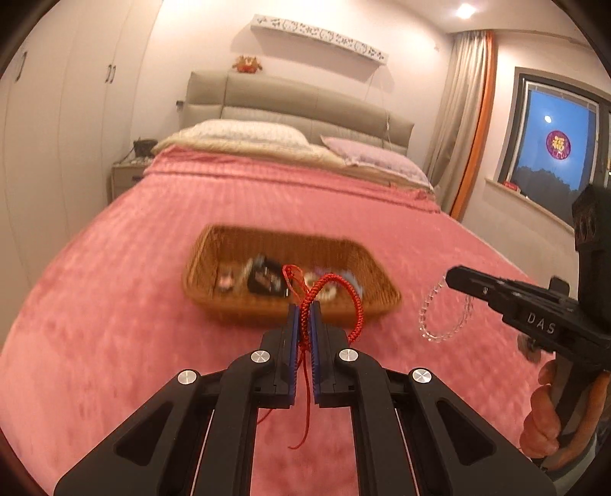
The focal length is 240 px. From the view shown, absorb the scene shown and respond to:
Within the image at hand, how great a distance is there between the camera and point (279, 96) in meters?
1.413

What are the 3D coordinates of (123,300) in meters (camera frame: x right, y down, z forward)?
(-0.254, 0.066, 0.249)

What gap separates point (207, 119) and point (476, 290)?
1.739 m

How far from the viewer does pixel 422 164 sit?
2.185m

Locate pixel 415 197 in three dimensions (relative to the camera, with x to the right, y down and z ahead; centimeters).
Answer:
(69.5, -34.7, 134.8)

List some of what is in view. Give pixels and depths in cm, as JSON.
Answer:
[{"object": "bed", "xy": [133, 267], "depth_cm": 31.0}]

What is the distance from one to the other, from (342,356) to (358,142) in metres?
1.535

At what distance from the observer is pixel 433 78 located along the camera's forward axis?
5.514ft

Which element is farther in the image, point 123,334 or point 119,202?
point 119,202

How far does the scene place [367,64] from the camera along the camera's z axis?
153.9cm

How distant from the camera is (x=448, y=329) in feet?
1.155

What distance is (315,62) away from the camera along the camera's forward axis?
146.1cm

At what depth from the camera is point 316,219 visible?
664 mm

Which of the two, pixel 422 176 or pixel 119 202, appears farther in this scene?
pixel 422 176

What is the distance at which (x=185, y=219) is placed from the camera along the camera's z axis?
0.492 m

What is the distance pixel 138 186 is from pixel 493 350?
3.462 feet

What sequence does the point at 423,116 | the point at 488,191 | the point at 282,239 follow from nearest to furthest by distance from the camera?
the point at 282,239 → the point at 488,191 → the point at 423,116

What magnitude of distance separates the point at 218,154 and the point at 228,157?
5.2 cm
